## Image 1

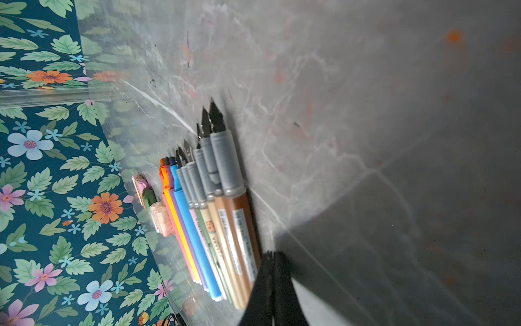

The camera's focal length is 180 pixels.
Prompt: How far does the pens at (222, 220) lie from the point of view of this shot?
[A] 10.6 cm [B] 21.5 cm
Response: [A] 10.6 cm

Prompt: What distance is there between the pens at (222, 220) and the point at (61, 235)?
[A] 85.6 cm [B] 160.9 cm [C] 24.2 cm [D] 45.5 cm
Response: [A] 85.6 cm

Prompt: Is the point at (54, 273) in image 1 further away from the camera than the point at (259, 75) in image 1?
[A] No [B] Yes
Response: [B] Yes

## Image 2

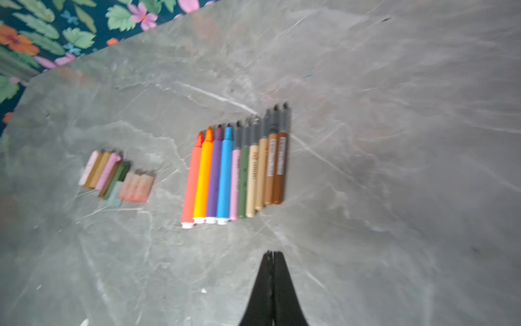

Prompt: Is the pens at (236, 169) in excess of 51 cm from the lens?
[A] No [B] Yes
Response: [A] No

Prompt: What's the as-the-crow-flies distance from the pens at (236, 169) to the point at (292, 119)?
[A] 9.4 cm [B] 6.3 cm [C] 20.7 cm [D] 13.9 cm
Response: [A] 9.4 cm

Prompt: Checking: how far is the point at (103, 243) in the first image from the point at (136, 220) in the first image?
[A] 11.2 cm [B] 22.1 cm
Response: [A] 11.2 cm

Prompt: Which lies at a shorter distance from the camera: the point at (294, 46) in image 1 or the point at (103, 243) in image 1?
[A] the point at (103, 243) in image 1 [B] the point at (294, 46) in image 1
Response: [B] the point at (294, 46) in image 1

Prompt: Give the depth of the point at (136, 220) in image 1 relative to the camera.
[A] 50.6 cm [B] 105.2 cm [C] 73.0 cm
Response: [C] 73.0 cm

